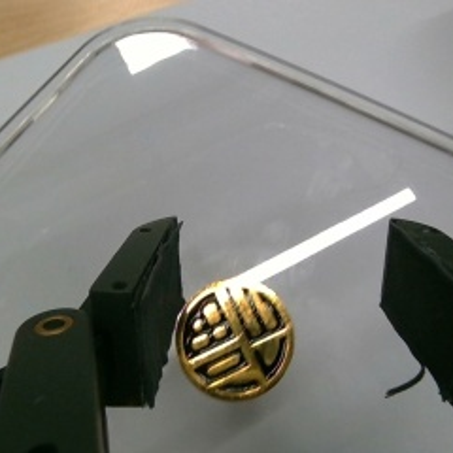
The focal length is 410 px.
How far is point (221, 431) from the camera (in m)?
0.134
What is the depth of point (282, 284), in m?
0.155
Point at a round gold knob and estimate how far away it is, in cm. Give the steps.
Position in the image: (234, 335)
Edge pixels: (234, 282), (234, 399)
Span in pixels = 399 − 282 = 117 px
True span ≈ 3.1 cm
Depth = focal length × true span ÷ span in pixels = 410 × 3.1 ÷ 117 = 10.9 cm
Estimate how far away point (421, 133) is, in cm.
18.7
